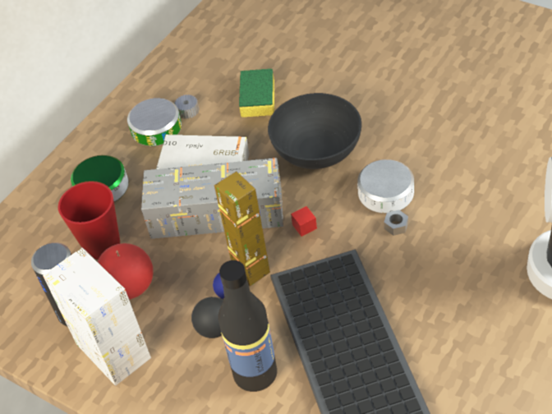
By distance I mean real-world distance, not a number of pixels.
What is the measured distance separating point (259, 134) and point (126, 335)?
0.463 metres

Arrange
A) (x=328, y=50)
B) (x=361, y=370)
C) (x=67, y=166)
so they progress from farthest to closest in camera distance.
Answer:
1. (x=328, y=50)
2. (x=67, y=166)
3. (x=361, y=370)

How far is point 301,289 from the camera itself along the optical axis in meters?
1.336

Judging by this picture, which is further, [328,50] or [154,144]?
[328,50]

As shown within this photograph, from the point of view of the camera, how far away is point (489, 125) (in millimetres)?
1527

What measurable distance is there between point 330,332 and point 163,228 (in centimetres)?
31.1

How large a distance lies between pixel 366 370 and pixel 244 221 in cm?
25.4

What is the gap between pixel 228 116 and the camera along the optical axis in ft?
5.245

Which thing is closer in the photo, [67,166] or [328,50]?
[67,166]

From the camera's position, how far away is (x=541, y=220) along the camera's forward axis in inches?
54.83

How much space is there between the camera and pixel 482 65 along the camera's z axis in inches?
63.74

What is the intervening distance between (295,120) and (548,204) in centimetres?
48.7

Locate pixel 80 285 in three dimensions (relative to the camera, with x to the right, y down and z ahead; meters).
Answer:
(-0.244, 0.098, 1.191)

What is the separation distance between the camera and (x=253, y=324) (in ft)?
3.771

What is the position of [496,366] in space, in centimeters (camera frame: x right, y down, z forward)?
(29.1, 21.1, 124.5)

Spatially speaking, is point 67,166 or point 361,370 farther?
point 67,166

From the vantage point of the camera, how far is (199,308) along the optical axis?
4.226 feet

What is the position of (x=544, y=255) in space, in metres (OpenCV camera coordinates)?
(0.372, 0.067, 1.310)

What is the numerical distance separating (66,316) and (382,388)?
1.386ft

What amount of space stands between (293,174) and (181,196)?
0.649ft

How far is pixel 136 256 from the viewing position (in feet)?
4.386

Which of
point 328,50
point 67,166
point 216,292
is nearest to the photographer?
point 216,292

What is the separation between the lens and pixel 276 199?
1.384 m
